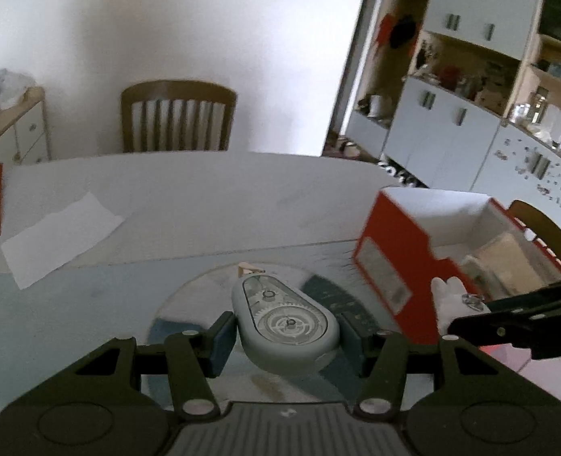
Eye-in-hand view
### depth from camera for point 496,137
approximately 1617 mm

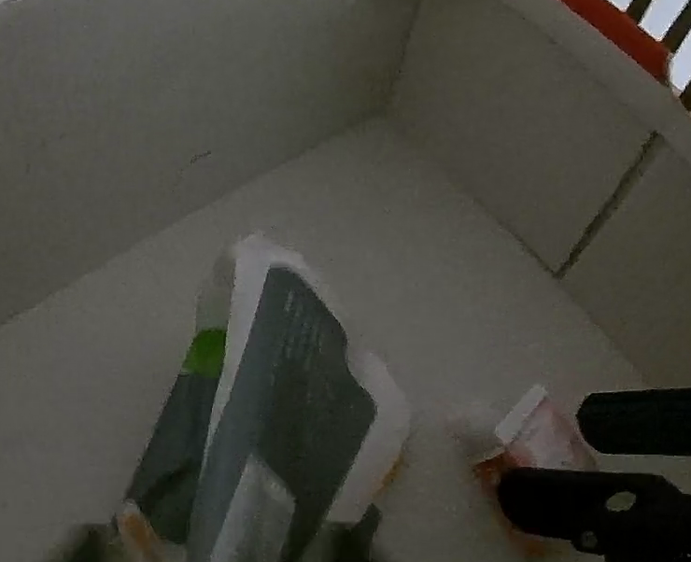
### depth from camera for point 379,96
approximately 280 mm

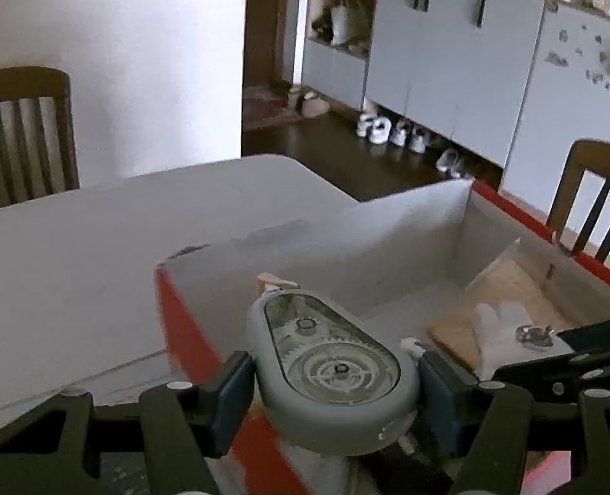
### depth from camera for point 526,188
approximately 1989 mm

